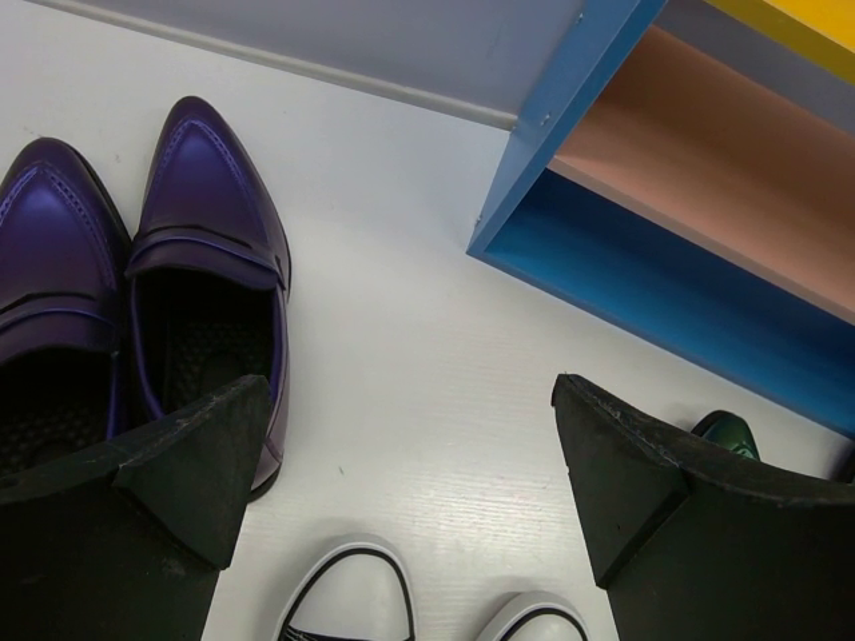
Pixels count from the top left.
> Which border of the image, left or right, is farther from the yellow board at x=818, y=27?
left
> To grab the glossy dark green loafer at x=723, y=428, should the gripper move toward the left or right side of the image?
right
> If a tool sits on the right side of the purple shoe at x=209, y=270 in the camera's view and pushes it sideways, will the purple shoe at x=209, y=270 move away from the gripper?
yes
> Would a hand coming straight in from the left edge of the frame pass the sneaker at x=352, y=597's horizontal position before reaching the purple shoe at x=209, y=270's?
no
